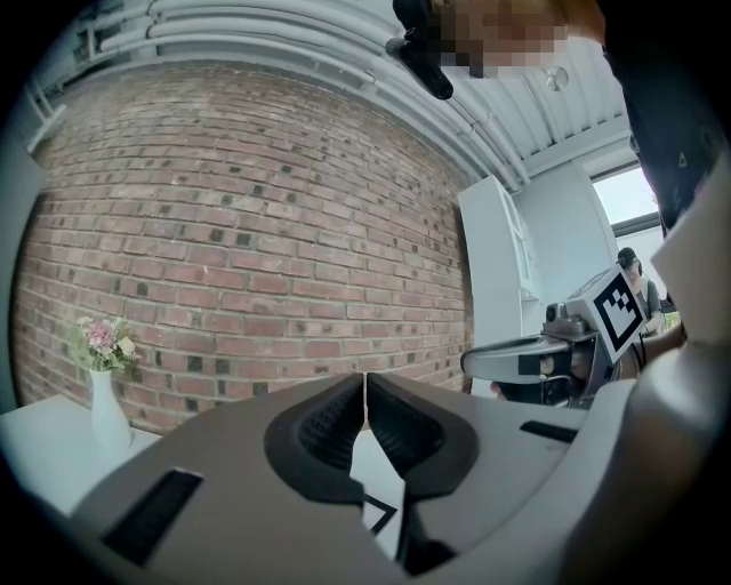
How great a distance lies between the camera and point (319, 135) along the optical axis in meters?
0.611

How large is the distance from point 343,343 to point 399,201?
2.277 feet

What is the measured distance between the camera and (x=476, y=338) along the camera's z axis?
0.837 meters

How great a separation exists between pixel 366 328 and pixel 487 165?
6.567ft

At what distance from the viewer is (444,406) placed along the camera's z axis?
57 mm

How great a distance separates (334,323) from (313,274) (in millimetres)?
170

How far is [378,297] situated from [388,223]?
1.102 ft

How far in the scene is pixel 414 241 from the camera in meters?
0.790

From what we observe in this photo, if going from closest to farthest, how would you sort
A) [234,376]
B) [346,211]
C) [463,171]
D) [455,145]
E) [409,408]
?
[409,408], [234,376], [346,211], [455,145], [463,171]

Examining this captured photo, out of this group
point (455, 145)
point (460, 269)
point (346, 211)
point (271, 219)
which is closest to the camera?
point (271, 219)

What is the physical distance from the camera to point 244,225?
0.440 meters

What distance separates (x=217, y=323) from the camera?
14.79 inches

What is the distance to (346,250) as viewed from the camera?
60.2 centimetres

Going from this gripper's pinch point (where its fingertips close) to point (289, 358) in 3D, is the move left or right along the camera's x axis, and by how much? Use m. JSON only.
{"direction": "left", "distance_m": 0.227}

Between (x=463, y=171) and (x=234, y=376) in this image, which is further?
(x=463, y=171)

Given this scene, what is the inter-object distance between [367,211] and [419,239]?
1.001 feet

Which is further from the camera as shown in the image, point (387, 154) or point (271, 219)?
point (387, 154)

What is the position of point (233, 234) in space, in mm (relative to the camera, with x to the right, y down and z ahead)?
(-385, -161, 422)

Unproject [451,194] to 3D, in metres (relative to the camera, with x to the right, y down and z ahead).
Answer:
(0.632, -0.697, 1.098)

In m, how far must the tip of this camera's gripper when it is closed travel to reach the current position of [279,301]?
0.441

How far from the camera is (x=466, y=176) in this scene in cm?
136.9

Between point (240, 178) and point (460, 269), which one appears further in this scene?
point (460, 269)

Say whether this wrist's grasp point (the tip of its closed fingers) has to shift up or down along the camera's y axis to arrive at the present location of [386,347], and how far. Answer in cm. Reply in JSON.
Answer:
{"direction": "down", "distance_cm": 16.6}

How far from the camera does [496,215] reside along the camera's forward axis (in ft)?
2.565

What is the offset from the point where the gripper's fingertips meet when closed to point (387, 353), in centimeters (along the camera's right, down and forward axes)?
(7.7, 18.9, 51.9)

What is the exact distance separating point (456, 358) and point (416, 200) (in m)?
0.888

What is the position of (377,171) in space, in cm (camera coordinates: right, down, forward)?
(5.9, -57.4, 74.6)
